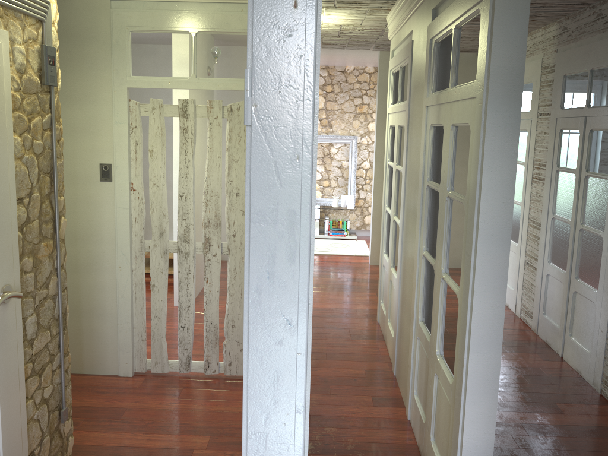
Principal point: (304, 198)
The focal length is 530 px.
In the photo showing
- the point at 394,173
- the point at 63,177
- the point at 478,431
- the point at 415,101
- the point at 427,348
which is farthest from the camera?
the point at 394,173

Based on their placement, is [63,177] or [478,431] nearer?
[478,431]

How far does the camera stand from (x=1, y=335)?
6.97 feet

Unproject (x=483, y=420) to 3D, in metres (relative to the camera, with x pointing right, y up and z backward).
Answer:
(0.78, -0.96, -2.29)

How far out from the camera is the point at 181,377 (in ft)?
13.3

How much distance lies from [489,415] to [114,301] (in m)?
2.81

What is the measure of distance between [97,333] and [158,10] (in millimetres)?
2440

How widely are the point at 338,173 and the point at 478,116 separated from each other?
7214 millimetres

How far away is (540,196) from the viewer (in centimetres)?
513

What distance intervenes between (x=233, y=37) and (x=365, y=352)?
4.05 m

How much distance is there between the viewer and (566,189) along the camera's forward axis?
15.2ft

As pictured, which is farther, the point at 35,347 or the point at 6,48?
the point at 35,347

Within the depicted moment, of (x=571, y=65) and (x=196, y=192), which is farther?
(x=196, y=192)

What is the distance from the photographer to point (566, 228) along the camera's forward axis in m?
4.60

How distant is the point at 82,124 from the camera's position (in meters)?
3.80

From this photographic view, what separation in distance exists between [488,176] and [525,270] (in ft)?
12.3

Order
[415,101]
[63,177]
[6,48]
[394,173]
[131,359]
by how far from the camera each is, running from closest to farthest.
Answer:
1. [6,48]
2. [63,177]
3. [415,101]
4. [131,359]
5. [394,173]

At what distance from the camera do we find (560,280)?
4.65 metres

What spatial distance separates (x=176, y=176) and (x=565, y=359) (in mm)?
4026

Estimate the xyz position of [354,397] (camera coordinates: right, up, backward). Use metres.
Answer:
(0.37, -1.45, -3.82)

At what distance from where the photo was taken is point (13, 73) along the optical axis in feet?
7.20

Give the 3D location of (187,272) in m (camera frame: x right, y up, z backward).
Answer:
(-0.88, -0.56, -3.96)

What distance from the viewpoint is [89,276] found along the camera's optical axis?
3955mm
